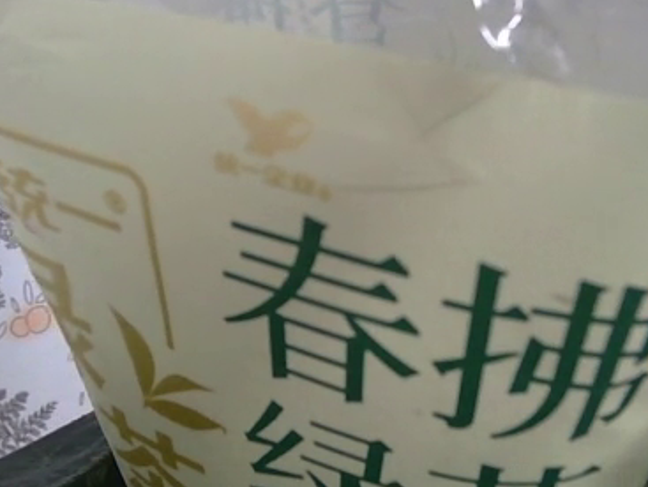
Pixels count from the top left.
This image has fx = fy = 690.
Query: Straight-line distance, the point at (175, 442) to the point at (71, 254) in centimetres? No need to be exact.
Result: 2 cm.
Query: the point at (597, 412) further than 3 cm from cam
Return a boolean.
Result: True
Query: How far does the point at (71, 254) lie from the point of view of this shot in centimetres? No need to be exact.
Result: 6 cm.
Query: Please determine how far apart the point at (428, 429) and the point at (103, 385) are. (in centimetres) No need to be exact.
Result: 3 cm.
Query: Let me know the depth of the point at (175, 442). (in centimetres) No need to be exact.
Result: 7 cm.
